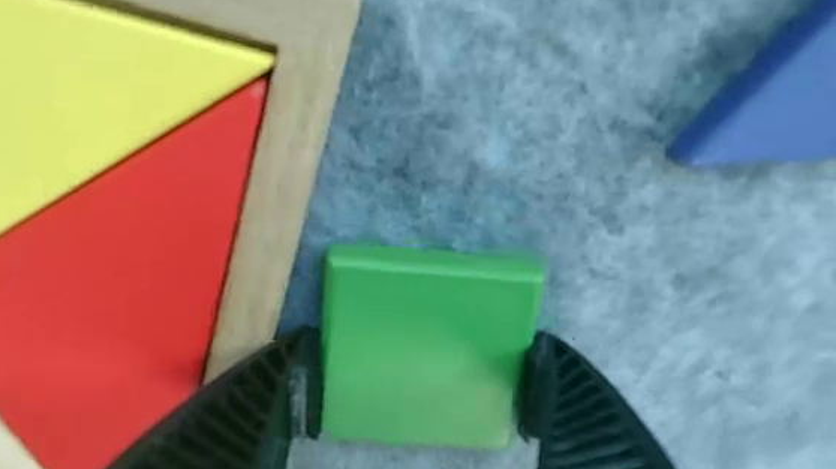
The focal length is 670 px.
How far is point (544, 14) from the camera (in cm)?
10.1
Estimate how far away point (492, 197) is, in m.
0.110
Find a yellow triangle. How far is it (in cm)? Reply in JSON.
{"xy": [15, 89], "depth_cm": 9.6}
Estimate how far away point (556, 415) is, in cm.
9.7
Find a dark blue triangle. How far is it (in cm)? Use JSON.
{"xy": [773, 116], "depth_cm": 9.6}
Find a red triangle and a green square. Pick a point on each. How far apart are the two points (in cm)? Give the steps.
Red triangle: at (75, 321), depth ≈ 11.0 cm
Green square: at (427, 328), depth ≈ 10.9 cm
Difference across the image ≈ 5.7 cm
Depth difference = 11.0 - 10.9 = 0.1 cm
Straight-line distance = sqrt(difference across the image^2 + depth difference^2) = sqrt(5.7^2 + 0.1^2) = 5.7 cm
